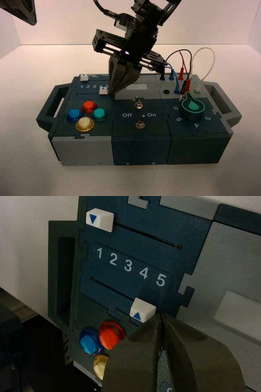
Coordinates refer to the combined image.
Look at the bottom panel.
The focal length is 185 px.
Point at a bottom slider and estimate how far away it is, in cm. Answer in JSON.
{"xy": [143, 310], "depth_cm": 13.9}
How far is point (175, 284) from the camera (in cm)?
13.4
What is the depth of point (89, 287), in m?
0.175
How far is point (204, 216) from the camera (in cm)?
11.1
